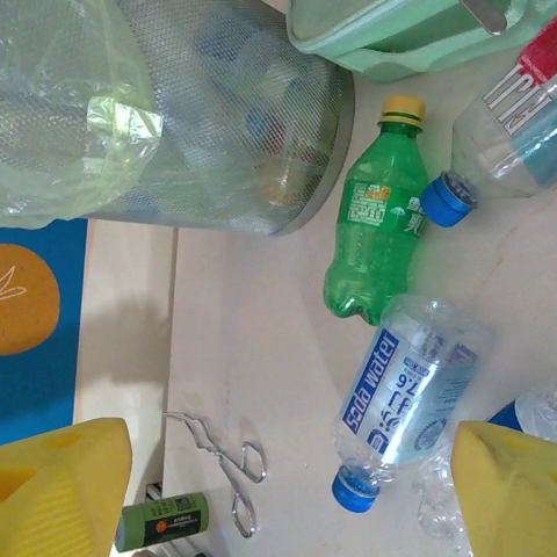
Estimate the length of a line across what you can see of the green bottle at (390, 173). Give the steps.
Real size ≈ 15.5 cm
Endpoints: (360, 314), (407, 96)
Apparent size = √((407 - 360)² + (314 - 96)²) = 223 px
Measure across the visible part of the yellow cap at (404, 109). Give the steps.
Real size ≈ 2.9 cm
Endpoints: (383, 106), (424, 113)
Apparent size = √((424 - 383)² + (113 - 106)²) = 42 px
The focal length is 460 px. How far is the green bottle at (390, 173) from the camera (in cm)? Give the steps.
Depth = focal length · real size / apparent size = 460 · 15.5 / 223 = 32.0 cm
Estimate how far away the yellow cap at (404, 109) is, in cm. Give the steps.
Depth = focal length · real size / apparent size = 460 · 2.9 / 42 = 31.8 cm
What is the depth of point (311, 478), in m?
0.421
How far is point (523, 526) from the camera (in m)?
0.068
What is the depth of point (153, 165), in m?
0.325
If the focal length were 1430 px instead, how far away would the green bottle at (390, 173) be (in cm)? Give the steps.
Depth = focal length · real size / apparent size = 1430 · 15.5 / 223 = 99.4 cm
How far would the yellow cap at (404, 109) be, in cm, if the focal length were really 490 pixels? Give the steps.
Depth = focal length · real size / apparent size = 490 · 2.9 / 42 = 33.8 cm
